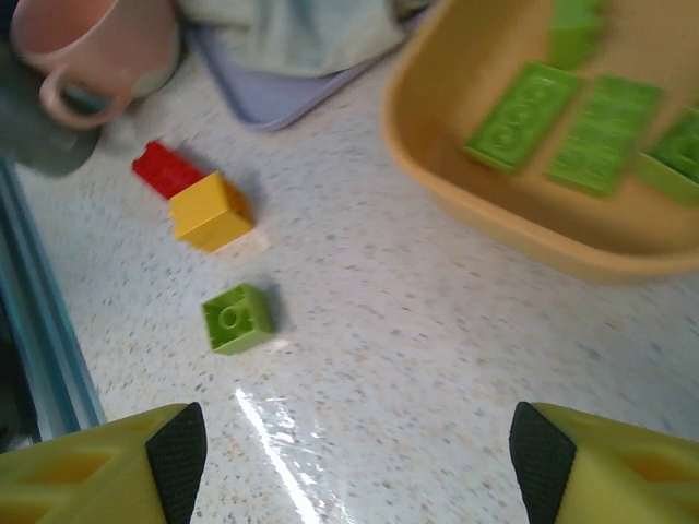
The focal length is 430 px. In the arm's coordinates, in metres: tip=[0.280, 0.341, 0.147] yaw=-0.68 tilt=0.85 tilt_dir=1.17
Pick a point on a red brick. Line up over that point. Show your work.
Red brick: at (164, 169)
Where the gripper would land: (438, 423)
Error right in the image ≈ -0.178 m
Error up in the image ≈ 0.170 m
Image right, in the arm's axes = (cos(yaw), sin(yaw)) = (cos(-0.68), sin(-0.68)) = (0.778, -0.629)
Image up, in the arm's axes = (-sin(yaw), cos(yaw)) = (0.629, 0.778)
Move = error right × image right + error up × image up = -0.178 × (0.778, -0.629) + 0.170 × (0.629, 0.778) = (-0.032, 0.244) m
Target = tip + move = (0.280, 0.341) + (-0.032, 0.244) = (0.248, 0.585) m
Distance to move = √((-0.032)² + 0.244²) = 0.246 m
Lined up before the move (within 0.02 m)? 0.246 ≥ 0.02, so no
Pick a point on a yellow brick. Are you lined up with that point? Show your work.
Yellow brick: at (211, 211)
Where the gripper would land: (438, 423)
Error right in the image ≈ -0.126 m
Error up in the image ≈ 0.123 m
Image right, in the arm's axes = (cos(yaw), sin(yaw)) = (cos(-0.68), sin(-0.68)) = (0.778, -0.629)
Image up, in the arm's axes = (-sin(yaw), cos(yaw)) = (0.629, 0.778)
Move = error right × image right + error up × image up = -0.126 × (0.778, -0.629) + 0.123 × (0.629, 0.778) = (-0.021, 0.175) m
Target = tip + move = (0.280, 0.341) + (-0.021, 0.175) = (0.259, 0.516) m
Distance to move = √((-0.021)² + 0.175²) = 0.176 m
Lined up (within 0.02 m)? 0.176 ≥ 0.02, so no
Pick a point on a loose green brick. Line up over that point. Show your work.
Loose green brick: at (237, 318)
Where the gripper would land: (438, 423)
Error right in the image ≈ -0.111 m
Error up in the image ≈ 0.058 m
Image right, in the arm's axes = (cos(yaw), sin(yaw)) = (cos(-0.68), sin(-0.68)) = (0.778, -0.629)
Image up, in the arm's axes = (-sin(yaw), cos(yaw)) = (0.629, 0.778)
Move = error right × image right + error up × image up = -0.111 × (0.778, -0.629) + 0.058 × (0.629, 0.778) = (-0.050, 0.115) m
Target = tip + move = (0.280, 0.341) + (-0.050, 0.115) = (0.230, 0.456) m
Distance to move = √((-0.050)² + 0.115²) = 0.125 m
Lined up before the move (within 0.02 m)? 0.125 ≥ 0.02, so no
